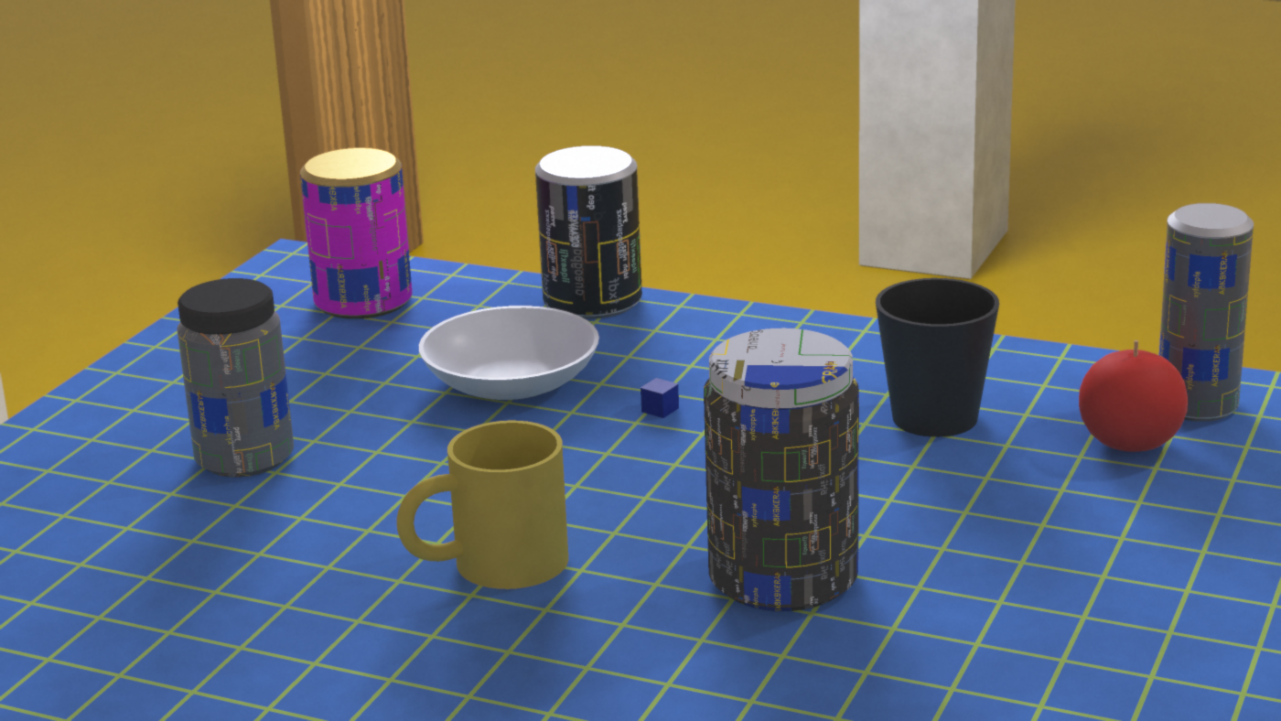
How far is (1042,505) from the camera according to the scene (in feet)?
4.529

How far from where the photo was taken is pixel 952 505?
1384 millimetres

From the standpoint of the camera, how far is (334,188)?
1634 mm

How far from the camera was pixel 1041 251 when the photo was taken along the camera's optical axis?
13.669 ft

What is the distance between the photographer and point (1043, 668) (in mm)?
1215

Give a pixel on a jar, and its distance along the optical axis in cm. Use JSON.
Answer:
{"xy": [781, 468], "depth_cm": 123.4}

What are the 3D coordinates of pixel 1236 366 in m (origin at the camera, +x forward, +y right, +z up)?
(1.463, 0.383, -0.004)

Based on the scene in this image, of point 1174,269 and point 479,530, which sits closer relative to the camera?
point 479,530

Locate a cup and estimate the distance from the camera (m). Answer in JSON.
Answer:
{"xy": [936, 354], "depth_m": 1.435}

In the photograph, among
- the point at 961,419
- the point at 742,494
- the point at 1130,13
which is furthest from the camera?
the point at 1130,13

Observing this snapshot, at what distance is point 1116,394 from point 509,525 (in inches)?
15.48

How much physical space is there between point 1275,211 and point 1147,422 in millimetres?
3046

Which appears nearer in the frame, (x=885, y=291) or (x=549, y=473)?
(x=549, y=473)

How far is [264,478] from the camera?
57.15 inches

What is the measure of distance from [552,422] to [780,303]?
250.3cm

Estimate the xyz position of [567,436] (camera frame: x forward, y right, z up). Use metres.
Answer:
(1.489, -0.048, -0.050)

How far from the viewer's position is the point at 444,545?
1314 millimetres

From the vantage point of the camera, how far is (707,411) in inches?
49.37

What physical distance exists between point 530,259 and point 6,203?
1.149 m
